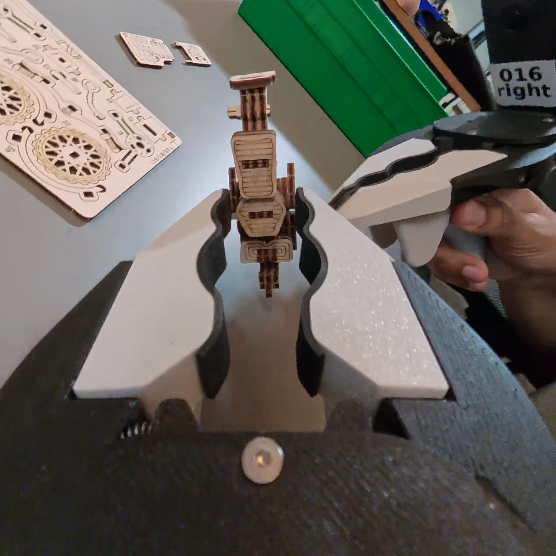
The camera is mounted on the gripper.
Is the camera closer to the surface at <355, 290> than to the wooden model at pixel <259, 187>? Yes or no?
yes
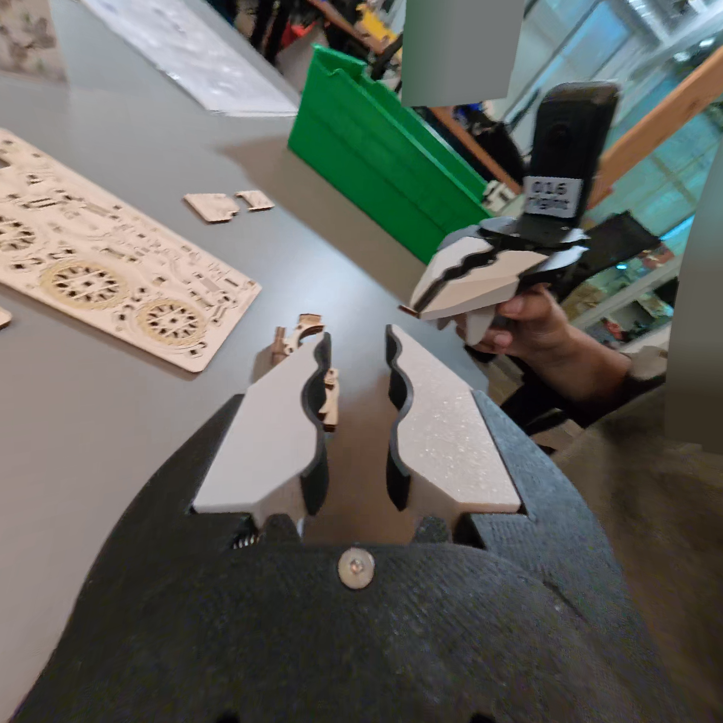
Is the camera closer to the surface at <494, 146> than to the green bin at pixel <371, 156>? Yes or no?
no
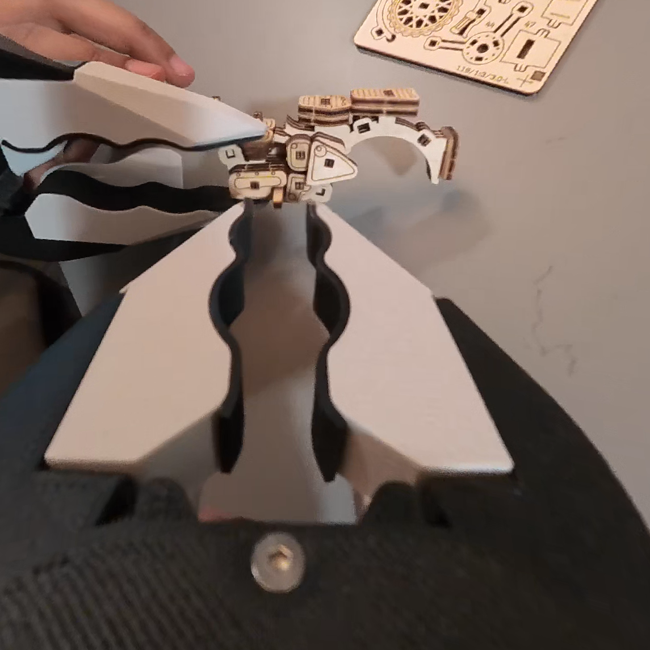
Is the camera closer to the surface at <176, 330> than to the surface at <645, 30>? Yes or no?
yes
